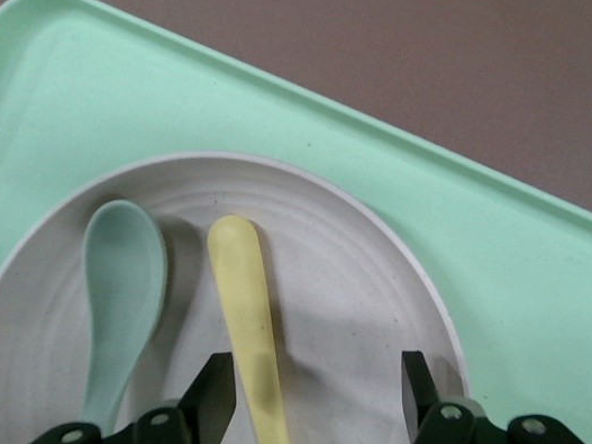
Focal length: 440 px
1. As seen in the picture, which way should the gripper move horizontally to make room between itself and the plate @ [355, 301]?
left
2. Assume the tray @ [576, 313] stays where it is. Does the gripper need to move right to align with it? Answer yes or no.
yes
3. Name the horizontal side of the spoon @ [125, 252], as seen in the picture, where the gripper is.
right
